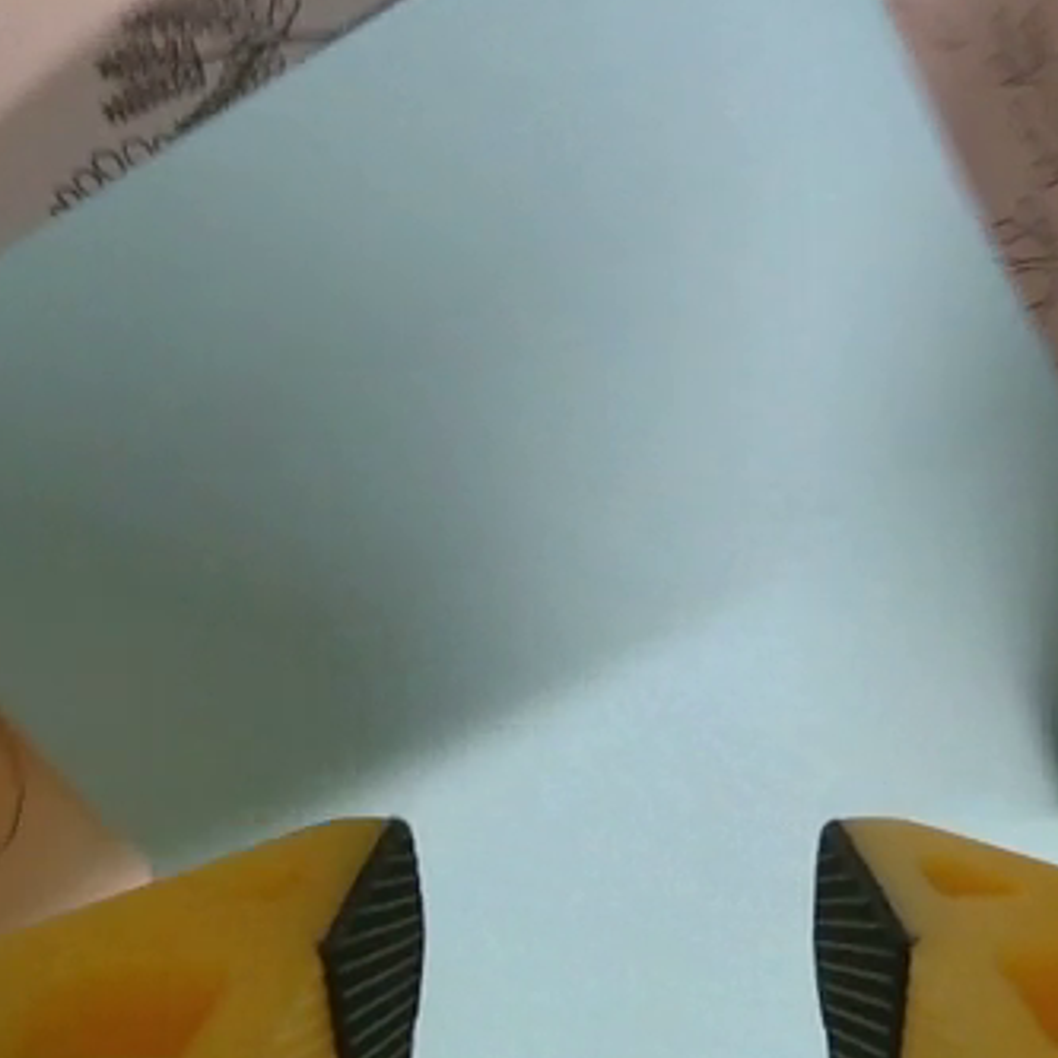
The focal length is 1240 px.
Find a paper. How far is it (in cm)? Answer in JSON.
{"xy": [554, 452], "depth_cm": 11.2}
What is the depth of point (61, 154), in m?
0.10
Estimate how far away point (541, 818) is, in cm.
11.8
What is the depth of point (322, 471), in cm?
10.5
